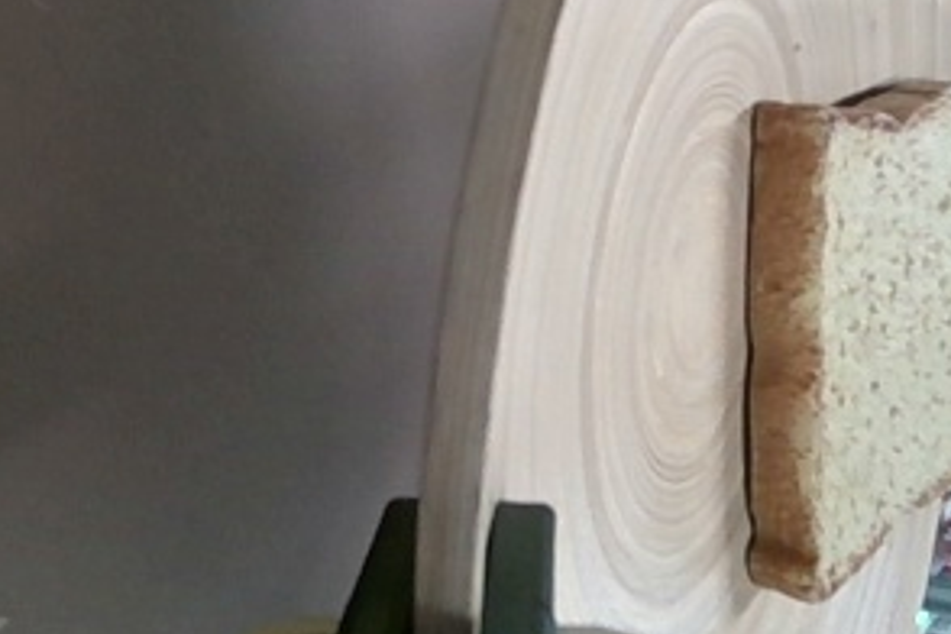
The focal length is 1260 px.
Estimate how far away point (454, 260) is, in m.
0.136
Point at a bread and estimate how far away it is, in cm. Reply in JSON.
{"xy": [900, 231], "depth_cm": 29.2}
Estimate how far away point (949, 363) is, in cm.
31.8
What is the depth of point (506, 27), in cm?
14.1
